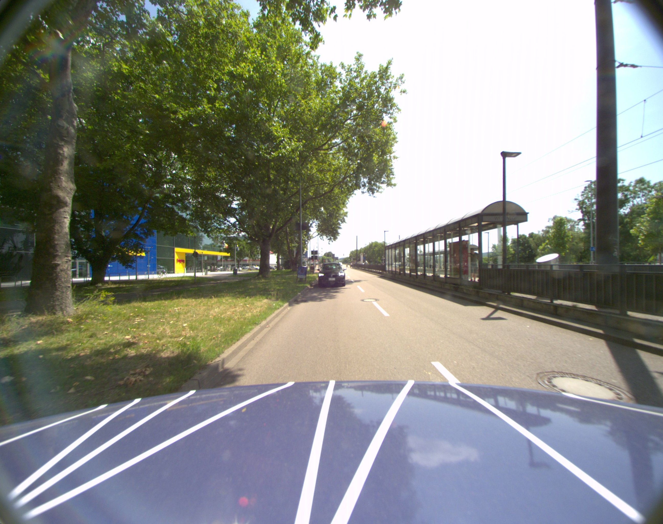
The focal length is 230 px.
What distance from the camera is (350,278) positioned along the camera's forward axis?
24.3 metres

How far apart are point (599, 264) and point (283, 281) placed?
16651mm

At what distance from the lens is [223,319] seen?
6325 mm

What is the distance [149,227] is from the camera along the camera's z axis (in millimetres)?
26101

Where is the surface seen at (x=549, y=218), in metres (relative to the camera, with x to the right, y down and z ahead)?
(63.08, -13.42, 67.77)

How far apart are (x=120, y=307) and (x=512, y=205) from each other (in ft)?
48.1

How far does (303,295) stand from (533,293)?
946 centimetres

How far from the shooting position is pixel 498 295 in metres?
7.94

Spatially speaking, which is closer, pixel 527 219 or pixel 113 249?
pixel 527 219

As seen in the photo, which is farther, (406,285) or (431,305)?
(406,285)

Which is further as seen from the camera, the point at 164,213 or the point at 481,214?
the point at 164,213

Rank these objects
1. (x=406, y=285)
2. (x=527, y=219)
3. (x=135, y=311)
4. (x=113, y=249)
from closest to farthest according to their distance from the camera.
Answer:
(x=135, y=311) → (x=527, y=219) → (x=406, y=285) → (x=113, y=249)

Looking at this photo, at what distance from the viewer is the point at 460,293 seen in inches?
384

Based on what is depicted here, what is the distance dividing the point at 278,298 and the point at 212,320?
3971 millimetres

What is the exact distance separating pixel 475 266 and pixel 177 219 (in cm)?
2984

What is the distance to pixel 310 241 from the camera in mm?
45702

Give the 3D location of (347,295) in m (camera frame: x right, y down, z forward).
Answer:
(0.76, 1.56, 11.61)

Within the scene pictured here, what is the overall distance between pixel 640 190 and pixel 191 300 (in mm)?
63959

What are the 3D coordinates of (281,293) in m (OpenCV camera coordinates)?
(-2.56, 1.45, 11.59)

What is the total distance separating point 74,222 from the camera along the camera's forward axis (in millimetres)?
18818

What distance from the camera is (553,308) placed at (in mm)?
5686

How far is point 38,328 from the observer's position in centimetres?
466

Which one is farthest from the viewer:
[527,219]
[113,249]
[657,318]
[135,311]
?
[113,249]
